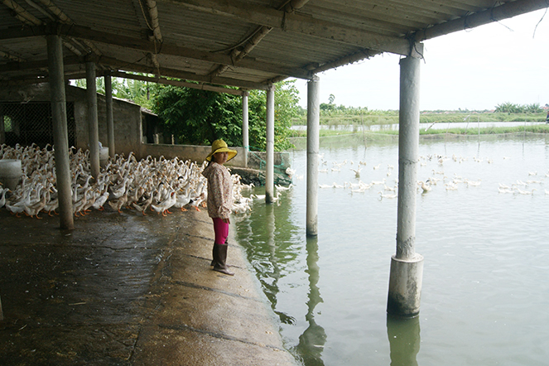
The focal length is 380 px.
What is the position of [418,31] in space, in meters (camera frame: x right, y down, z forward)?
(1.82, -1.91, 4.84)

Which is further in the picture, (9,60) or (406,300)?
(9,60)

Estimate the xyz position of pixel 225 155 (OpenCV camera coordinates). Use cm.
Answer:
(-67, -38, 522)

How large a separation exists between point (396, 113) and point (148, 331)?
5614 centimetres

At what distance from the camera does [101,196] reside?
8.81 meters

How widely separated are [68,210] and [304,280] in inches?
172

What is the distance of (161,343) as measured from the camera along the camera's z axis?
3.44 m

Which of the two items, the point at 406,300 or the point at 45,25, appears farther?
the point at 45,25

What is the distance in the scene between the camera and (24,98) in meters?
15.1

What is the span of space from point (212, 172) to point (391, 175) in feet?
53.7

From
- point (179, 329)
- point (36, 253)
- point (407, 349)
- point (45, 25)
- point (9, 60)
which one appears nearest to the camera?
point (179, 329)

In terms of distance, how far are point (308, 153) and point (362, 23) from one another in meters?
3.80

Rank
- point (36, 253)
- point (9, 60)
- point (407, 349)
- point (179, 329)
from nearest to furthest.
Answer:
point (179, 329), point (407, 349), point (36, 253), point (9, 60)

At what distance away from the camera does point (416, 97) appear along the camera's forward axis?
4.91 metres

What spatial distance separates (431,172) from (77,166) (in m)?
17.3

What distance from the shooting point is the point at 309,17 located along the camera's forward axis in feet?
15.9

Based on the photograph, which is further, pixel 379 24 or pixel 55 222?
pixel 55 222

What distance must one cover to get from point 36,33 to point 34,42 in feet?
8.11

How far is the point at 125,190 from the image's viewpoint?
945 centimetres

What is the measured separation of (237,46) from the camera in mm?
6905

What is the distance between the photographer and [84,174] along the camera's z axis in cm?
1050

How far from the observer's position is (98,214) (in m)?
8.37

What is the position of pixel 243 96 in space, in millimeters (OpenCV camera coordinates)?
(-1225, -3458, 15277)
